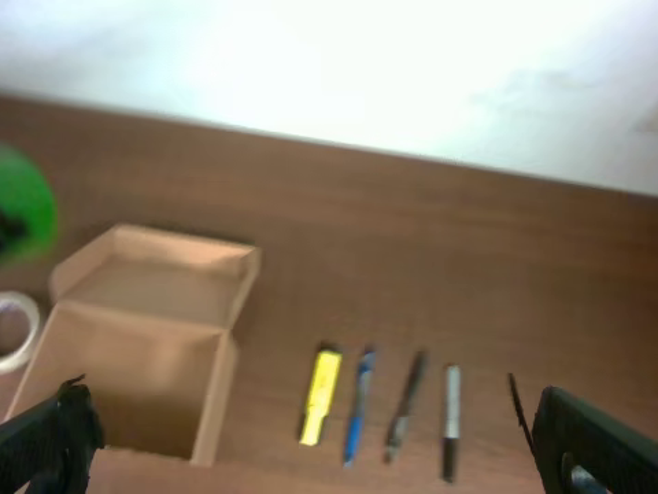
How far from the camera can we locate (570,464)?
83mm

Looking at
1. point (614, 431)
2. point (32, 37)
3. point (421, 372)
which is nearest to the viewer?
point (614, 431)

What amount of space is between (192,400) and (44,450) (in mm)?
496

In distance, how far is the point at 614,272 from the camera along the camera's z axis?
0.657 metres

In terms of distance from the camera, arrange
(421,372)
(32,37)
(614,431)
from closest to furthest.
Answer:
1. (614,431)
2. (421,372)
3. (32,37)

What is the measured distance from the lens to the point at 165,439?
51.1 centimetres

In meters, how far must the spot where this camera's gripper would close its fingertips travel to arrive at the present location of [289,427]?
0.473

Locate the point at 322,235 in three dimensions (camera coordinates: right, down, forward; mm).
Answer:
(-9, -17, 646)

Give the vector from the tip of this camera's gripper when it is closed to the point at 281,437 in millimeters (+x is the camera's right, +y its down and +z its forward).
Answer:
(-53, 190, 429)

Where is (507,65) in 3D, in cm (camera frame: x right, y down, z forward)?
(21.7, -22.1, 54.5)

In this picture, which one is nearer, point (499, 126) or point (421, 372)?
point (421, 372)

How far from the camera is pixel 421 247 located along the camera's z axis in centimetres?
65.0

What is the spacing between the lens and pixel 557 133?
2.074ft

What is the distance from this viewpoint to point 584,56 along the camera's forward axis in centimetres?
52.0

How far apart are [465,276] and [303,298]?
231 mm

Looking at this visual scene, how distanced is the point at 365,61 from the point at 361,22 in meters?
0.055

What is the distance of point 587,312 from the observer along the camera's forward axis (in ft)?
2.053

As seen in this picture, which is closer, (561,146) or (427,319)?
(427,319)

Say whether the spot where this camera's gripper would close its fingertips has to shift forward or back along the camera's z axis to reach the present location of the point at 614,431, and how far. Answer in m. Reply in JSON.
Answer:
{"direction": "back", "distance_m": 0.022}

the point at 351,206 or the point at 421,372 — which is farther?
the point at 351,206

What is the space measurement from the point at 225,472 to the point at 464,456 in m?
0.280

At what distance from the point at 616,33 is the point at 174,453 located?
681 millimetres

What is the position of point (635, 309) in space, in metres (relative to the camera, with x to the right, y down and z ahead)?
(0.431, 0.088, 0.634)

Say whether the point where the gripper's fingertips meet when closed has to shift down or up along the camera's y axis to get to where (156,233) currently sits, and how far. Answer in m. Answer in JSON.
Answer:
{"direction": "up", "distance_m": 0.052}

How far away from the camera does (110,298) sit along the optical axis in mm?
499

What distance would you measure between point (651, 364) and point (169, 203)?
2.306ft

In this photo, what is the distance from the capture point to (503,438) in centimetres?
54.3
